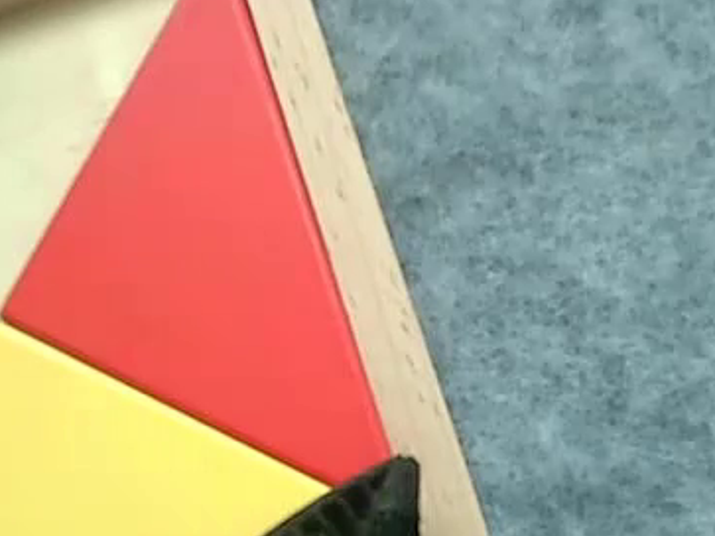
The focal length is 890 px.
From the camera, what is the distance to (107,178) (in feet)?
0.478

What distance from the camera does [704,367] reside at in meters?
0.135

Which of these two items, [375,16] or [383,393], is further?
[375,16]

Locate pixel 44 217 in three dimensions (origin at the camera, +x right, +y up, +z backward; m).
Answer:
(-0.049, 0.008, -0.151)

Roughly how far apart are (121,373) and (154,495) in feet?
0.062

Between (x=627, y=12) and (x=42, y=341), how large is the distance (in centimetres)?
10.8

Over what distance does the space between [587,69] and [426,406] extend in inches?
2.50

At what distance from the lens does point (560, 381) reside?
0.137m

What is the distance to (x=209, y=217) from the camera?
0.141 m

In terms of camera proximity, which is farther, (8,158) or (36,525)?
(8,158)

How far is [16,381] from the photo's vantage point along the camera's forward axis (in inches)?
5.46

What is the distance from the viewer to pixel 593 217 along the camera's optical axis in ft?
0.467

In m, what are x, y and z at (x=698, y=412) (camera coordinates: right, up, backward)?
(0.053, -0.023, -0.134)

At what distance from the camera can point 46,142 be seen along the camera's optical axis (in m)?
0.154

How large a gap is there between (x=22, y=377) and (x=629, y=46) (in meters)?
0.109

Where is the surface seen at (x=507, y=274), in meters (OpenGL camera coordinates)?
(0.024, -0.001, -0.142)

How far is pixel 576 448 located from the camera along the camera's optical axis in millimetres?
135

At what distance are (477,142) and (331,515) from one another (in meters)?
0.069

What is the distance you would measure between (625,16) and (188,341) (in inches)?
3.52

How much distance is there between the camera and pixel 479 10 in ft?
0.501
